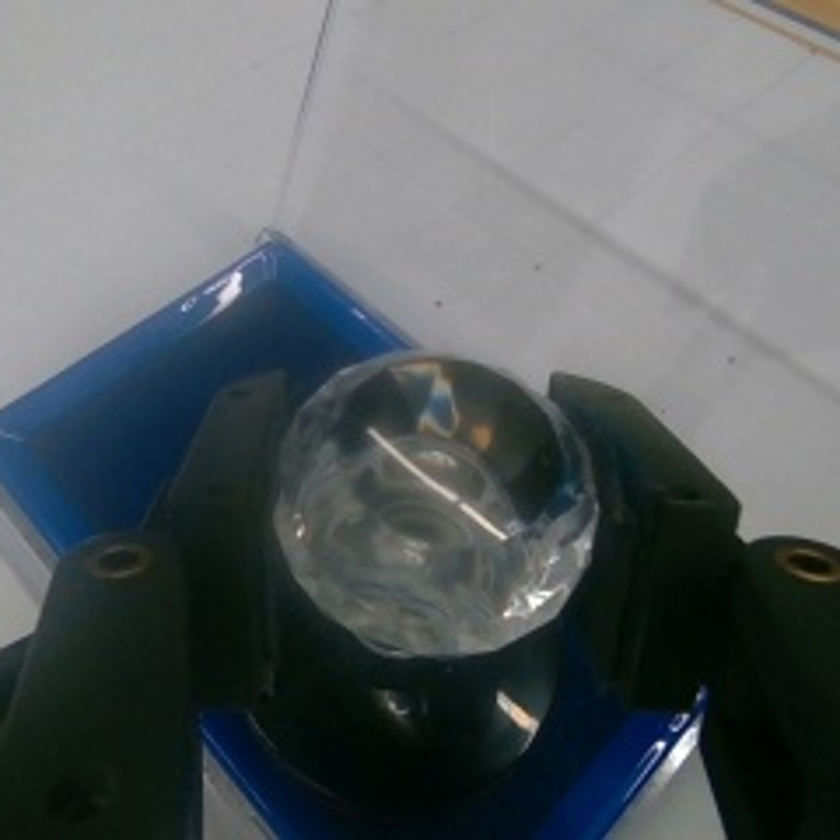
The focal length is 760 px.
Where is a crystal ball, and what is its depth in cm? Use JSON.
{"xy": [435, 509], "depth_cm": 8.4}
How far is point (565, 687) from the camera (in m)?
0.118
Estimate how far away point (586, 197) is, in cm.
21.9
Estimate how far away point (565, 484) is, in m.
0.085
